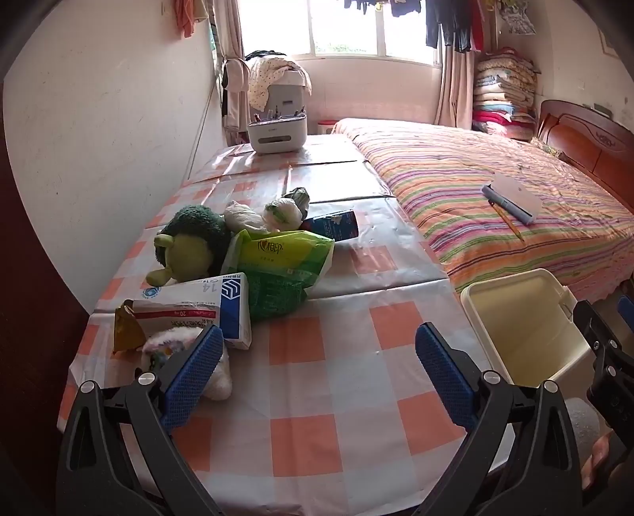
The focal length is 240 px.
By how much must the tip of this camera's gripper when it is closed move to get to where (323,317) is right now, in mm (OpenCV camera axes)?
(6, 27, 136)

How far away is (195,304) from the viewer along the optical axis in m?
0.215

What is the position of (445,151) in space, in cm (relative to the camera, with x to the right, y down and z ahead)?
(46.9, -40.2, 74.5)

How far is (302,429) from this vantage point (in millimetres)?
172

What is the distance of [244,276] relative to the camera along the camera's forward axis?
257 millimetres

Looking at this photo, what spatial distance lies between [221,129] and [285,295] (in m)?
1.584

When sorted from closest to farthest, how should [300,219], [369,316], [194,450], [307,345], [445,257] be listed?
[194,450]
[307,345]
[369,316]
[300,219]
[445,257]

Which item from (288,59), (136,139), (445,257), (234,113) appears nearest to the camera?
(445,257)

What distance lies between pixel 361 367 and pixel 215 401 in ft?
0.474

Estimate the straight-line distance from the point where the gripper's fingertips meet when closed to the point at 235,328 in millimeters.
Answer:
119

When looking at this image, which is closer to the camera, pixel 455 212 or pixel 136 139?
pixel 455 212

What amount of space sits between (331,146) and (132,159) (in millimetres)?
712

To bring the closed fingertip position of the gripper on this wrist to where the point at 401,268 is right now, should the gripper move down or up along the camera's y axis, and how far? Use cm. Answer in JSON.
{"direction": "up", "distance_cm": 2.5}

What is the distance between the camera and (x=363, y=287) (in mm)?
295

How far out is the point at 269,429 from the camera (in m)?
0.172

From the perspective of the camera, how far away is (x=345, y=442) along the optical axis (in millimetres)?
160

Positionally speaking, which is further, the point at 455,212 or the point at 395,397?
the point at 455,212

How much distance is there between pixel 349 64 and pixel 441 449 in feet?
9.642

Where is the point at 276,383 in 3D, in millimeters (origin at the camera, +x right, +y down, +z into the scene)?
(-39, 115, 207)

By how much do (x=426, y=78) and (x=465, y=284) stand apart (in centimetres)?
293.3

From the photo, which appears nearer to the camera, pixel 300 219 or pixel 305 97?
pixel 300 219

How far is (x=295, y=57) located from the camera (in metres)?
1.909

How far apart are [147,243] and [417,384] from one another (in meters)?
0.517

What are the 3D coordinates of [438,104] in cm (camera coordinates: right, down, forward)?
(143.2, -187.3, 222.0)

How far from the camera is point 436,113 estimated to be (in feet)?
7.568

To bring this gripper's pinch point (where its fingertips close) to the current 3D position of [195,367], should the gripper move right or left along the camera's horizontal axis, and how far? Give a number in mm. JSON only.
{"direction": "left", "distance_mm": 49}

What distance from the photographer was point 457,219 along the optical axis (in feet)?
1.316
